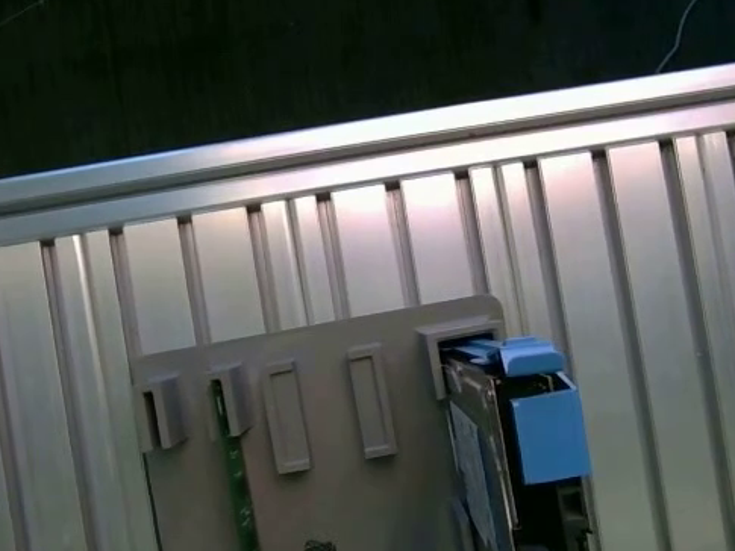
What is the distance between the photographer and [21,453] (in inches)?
13.07

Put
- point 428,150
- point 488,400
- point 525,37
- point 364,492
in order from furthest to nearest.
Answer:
point 525,37, point 428,150, point 364,492, point 488,400

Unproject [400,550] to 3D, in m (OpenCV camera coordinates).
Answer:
(0.018, 0.150, 0.317)

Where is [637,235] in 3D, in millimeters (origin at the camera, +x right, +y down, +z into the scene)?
(153, -23, 336)

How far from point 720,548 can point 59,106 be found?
49.59 inches

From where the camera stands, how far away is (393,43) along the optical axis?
1171 mm

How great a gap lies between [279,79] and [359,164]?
900mm

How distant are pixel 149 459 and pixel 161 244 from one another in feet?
0.390

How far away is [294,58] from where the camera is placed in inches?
46.18

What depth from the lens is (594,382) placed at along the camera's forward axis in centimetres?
33.0

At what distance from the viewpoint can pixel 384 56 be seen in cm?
116.9

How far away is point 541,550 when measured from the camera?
5.23 inches

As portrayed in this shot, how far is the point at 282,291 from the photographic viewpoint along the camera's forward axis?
0.336m

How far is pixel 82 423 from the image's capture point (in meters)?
0.333

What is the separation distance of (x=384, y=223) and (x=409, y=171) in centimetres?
3.2

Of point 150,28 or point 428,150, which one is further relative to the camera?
point 150,28

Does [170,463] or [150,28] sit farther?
[150,28]

